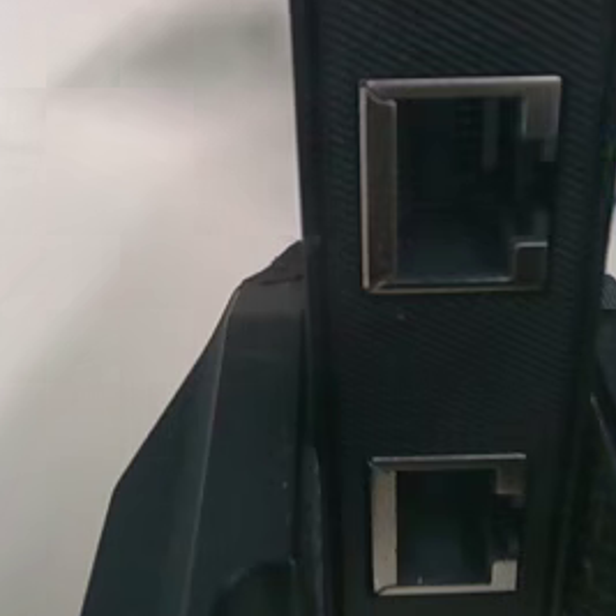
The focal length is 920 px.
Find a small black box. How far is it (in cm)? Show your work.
Position in the image: (462, 224)
Opposite edges: (308, 250), (605, 250)
Size in pixels = 605 - 308 = 297 px
Actual size ~ 2.1 cm
Distance = focal length * actual size / size in pixels = 920 * 2.1 / 297 = 6.5 cm
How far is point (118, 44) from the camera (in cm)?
32.8
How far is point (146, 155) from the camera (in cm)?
29.0
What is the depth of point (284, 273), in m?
0.088
